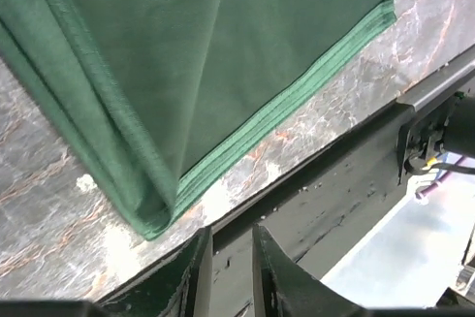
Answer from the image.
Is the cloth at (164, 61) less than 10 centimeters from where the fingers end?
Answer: Yes
